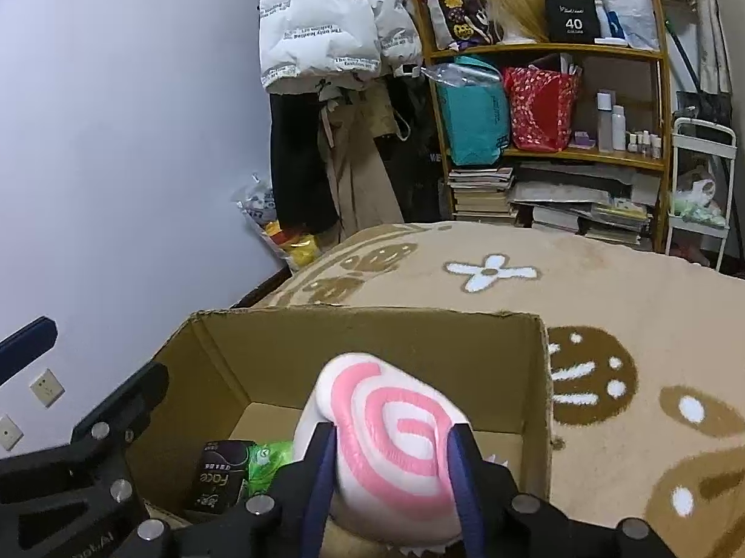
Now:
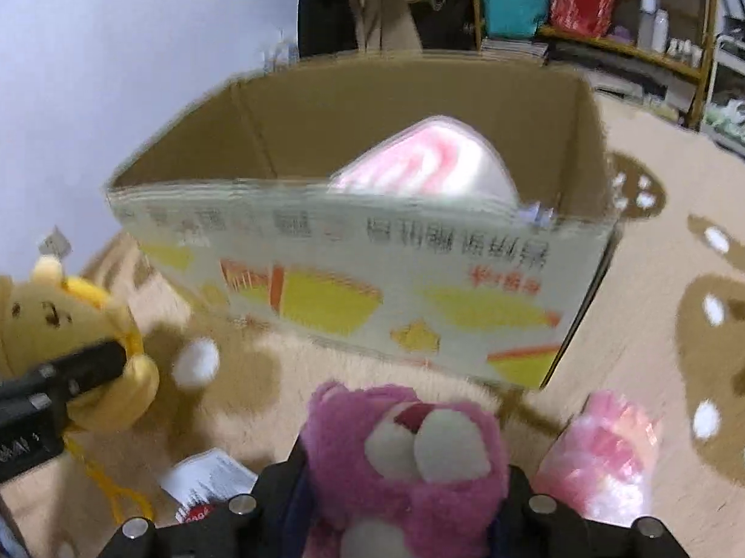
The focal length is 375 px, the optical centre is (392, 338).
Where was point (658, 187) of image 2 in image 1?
[630, 366]
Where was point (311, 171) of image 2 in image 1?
[283, 400]
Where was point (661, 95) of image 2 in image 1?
[627, 196]
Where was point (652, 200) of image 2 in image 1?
[622, 387]
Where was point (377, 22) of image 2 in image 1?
[347, 164]
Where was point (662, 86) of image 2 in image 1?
[627, 186]
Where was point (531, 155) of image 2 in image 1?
[493, 395]
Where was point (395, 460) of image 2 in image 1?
out of view
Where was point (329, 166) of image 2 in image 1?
[298, 399]
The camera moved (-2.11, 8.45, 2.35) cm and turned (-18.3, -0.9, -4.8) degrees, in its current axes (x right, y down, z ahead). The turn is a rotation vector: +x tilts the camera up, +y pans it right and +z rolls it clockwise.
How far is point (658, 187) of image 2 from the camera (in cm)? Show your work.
Same point in image 1: (630, 366)
Lens distortion: too large to triangulate
Depth ≈ 24.9 cm
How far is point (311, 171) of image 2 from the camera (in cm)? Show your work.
Same point in image 1: (283, 400)
Lens distortion: too large to triangulate
Depth ≈ 28.2 cm
